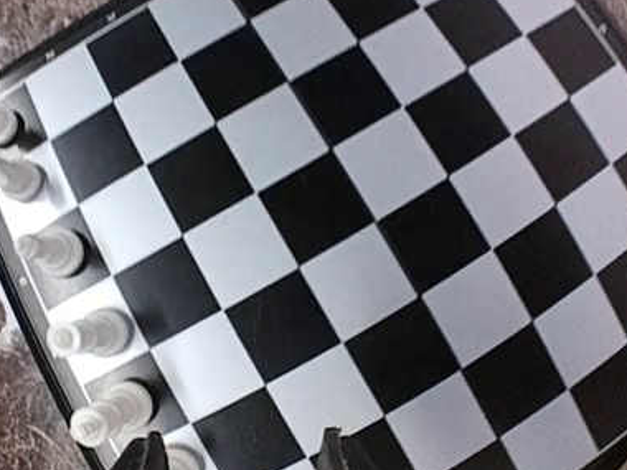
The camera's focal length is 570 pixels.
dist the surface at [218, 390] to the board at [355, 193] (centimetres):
9
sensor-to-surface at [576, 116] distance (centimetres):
21
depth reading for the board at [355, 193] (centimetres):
21
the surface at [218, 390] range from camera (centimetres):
20
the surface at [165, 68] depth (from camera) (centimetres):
21
